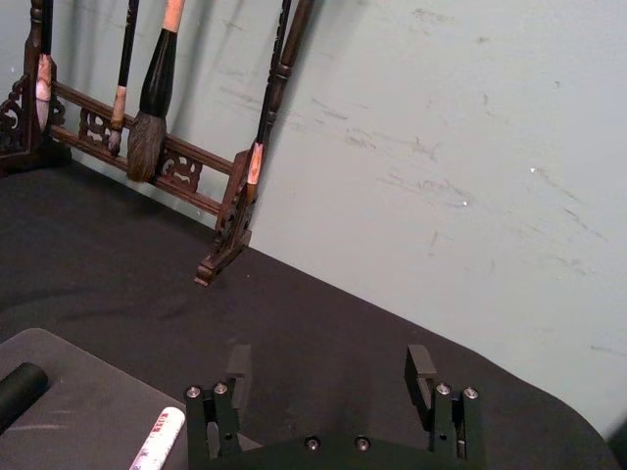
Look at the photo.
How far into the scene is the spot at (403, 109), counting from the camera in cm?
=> 35.1cm
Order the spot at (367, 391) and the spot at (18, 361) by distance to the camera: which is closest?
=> the spot at (18, 361)
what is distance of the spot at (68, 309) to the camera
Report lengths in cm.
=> 28.6cm
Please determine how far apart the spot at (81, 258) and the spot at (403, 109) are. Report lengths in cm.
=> 31.7cm
